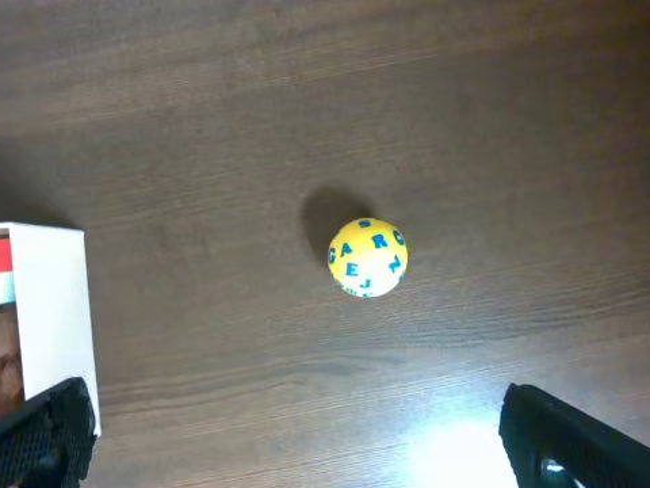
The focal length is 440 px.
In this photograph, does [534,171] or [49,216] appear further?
[534,171]

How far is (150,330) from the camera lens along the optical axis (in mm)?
391

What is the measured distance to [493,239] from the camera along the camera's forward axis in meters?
0.421

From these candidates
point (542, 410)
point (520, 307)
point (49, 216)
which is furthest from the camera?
point (520, 307)

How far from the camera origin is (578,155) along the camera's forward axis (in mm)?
431

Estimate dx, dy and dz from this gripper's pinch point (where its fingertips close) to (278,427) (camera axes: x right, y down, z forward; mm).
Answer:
(-38, 133, 303)

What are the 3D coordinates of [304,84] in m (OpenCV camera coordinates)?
(-0.020, -0.149, 0.410)

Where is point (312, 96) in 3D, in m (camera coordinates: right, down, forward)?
(-0.012, -0.137, 0.410)

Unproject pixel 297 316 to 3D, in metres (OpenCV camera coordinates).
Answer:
(-0.026, 0.066, 0.403)

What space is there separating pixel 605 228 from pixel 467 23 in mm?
236

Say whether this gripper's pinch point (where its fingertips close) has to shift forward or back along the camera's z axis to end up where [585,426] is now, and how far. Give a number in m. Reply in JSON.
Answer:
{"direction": "back", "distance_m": 0.021}

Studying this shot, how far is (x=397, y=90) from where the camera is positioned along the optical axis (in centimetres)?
41.7

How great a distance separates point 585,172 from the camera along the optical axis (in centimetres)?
43.1

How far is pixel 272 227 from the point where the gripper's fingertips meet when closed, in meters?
0.315

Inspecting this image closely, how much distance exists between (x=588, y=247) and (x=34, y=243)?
18.79 inches

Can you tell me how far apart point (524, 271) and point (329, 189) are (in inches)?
7.86

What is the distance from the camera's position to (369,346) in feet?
1.337

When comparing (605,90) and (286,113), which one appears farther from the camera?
(605,90)

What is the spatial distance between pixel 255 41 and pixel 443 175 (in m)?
0.217

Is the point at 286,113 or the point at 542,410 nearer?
the point at 542,410

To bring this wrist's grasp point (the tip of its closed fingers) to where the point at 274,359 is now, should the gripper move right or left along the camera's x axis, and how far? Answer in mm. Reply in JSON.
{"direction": "left", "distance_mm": 42}

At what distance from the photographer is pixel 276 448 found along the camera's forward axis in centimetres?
39.8

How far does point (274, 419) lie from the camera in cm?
39.8

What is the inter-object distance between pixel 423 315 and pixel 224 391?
0.641ft

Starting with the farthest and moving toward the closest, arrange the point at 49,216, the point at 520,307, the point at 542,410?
the point at 520,307 > the point at 49,216 > the point at 542,410

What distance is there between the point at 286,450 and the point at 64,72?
403 mm

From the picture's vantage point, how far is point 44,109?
38.8cm
